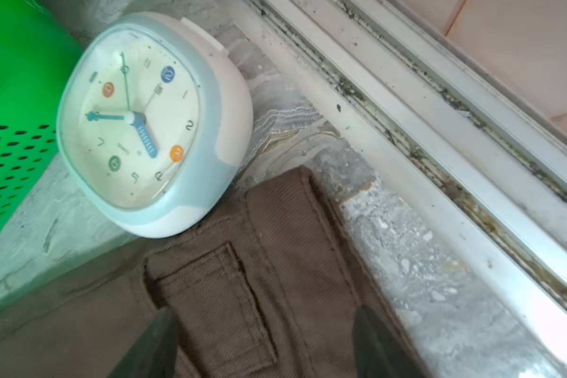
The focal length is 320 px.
Considering only the image's vertical axis, to reach the small clock, which way does the stitched back pocket need to move?
A) down
B) up
B

Which way must the stitched back pocket move, left or right in the image, to line up with the gripper?
A) right
B) left
A

Are the robot's fingers to the left of the small clock?
A) No
B) Yes
A

